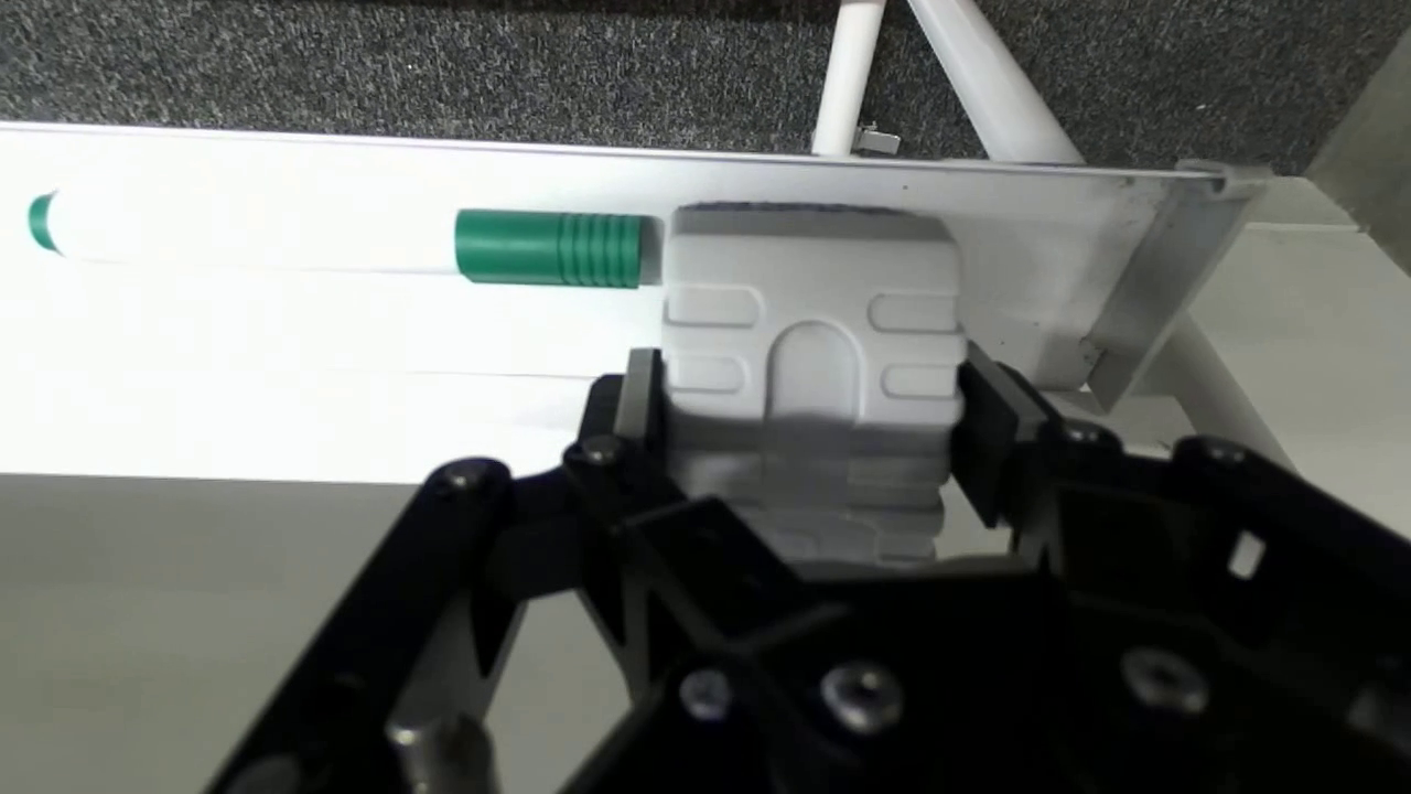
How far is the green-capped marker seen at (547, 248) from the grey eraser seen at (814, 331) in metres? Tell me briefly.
roughly 0.065 m
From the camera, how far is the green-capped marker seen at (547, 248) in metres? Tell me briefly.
Close to 0.174 m.
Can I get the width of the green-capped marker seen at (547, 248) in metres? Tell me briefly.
Just about 0.017 m.
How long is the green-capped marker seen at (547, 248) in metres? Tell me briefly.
0.042 m.
